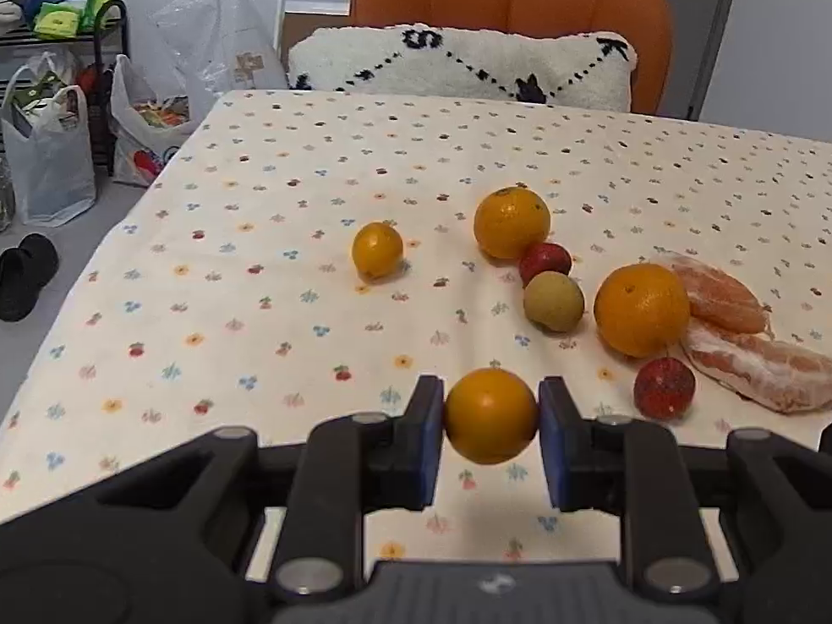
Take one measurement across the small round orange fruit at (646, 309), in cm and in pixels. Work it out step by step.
Real size ≈ 4.2 cm
Edges: (595, 320), (688, 301)
Size in the image = √((688 − 595)² + (320 − 301)²) = 95 px
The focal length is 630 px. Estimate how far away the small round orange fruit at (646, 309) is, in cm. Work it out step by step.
Distance from the camera = focal length × real size ÷ size in the image = 630 × 4.2 ÷ 95 = 27.9 cm
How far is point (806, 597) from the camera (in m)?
0.052
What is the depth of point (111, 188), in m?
1.610
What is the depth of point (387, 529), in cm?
18.7
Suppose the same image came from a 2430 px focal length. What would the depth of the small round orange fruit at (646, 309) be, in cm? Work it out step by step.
Distance from the camera = focal length × real size ÷ size in the image = 2430 × 4.2 ÷ 95 = 107.4 cm
